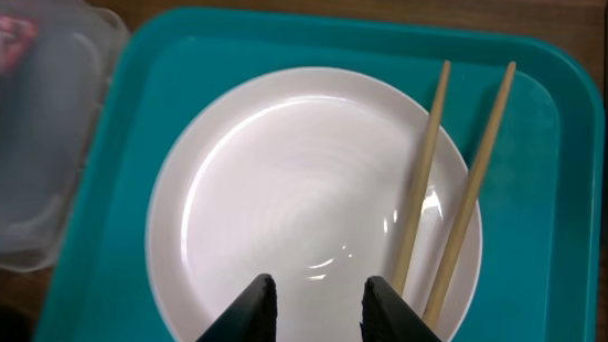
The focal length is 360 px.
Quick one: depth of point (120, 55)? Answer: About 257 mm
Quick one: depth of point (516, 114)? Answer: About 210 mm
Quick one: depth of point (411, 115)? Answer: About 206 mm
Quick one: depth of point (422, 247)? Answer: About 200 mm
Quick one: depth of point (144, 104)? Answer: About 256 mm
